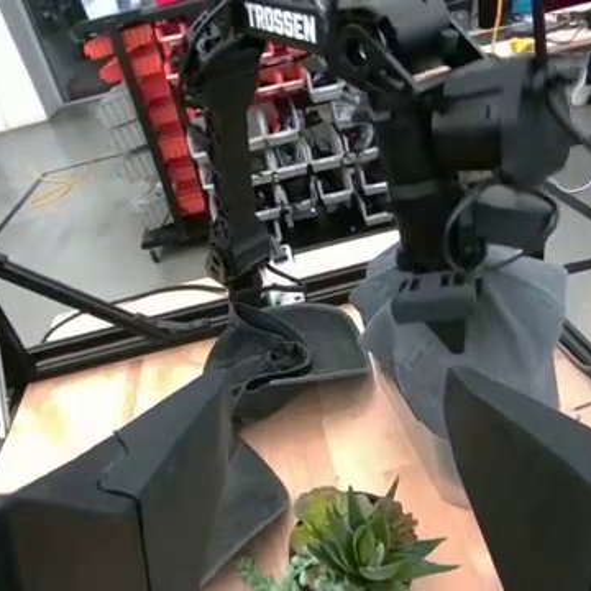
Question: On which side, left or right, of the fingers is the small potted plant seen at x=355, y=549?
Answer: right

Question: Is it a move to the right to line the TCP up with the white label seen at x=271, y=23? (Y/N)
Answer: N

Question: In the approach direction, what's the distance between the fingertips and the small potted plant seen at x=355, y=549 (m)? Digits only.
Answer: 0.194

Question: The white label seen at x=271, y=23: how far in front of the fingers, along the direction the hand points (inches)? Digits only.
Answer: 15.2

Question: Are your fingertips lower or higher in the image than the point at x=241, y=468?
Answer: higher

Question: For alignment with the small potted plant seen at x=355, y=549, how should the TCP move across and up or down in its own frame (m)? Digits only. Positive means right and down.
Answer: [0.041, 0.244]

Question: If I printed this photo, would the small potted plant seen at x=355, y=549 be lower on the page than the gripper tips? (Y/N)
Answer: Y

